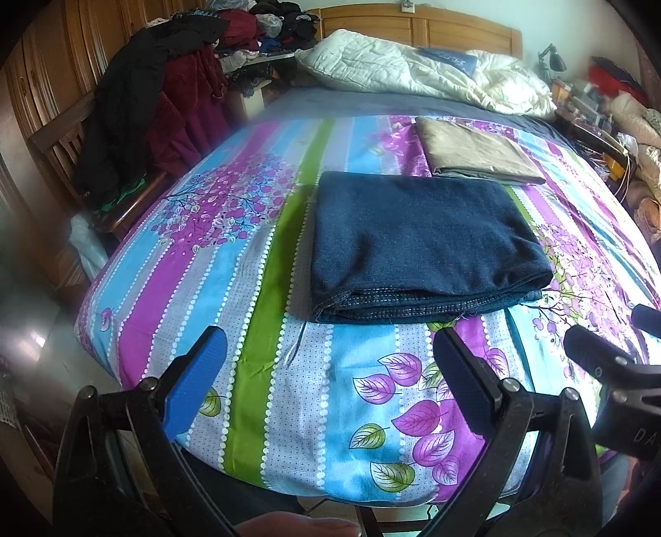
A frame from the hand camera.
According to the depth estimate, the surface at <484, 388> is 6 centimeters from the camera.
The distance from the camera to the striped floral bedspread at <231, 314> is 30 centimeters.
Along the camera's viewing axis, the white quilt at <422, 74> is 88 centimeters out.
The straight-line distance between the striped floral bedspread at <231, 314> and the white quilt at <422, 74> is 124 centimeters.
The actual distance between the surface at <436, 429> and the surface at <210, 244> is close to 41 centimeters.
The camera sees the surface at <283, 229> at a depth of 40 centimeters.
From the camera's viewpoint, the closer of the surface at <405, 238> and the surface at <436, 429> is the surface at <436, 429>.
